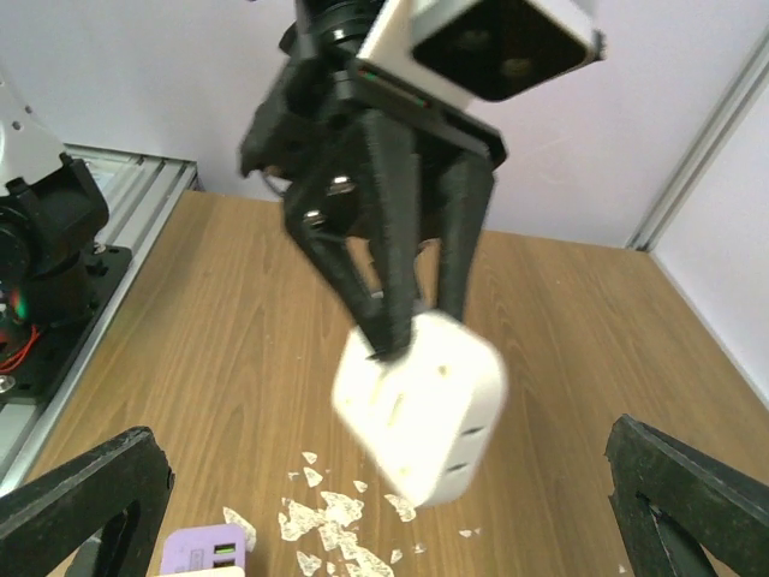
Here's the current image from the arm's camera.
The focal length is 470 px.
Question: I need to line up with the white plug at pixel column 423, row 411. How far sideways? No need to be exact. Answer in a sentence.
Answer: The left/right gap between the gripper fingers and the white plug at pixel column 423, row 411 measures 1 cm right.

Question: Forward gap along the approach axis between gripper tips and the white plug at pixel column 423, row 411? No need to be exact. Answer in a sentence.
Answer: The forward offset of the white plug at pixel column 423, row 411 from the gripper's fingertips along the gripper's axis is 4 cm.

